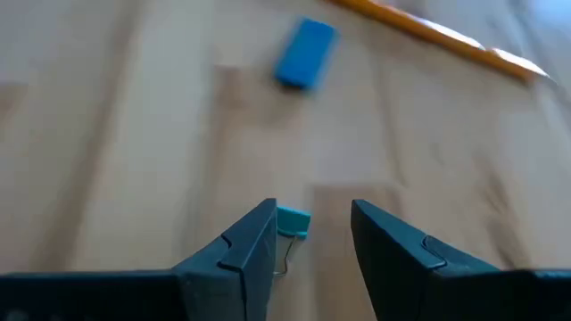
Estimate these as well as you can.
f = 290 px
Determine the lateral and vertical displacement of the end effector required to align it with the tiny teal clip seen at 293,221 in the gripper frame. left 1.0 cm, down 0.5 cm
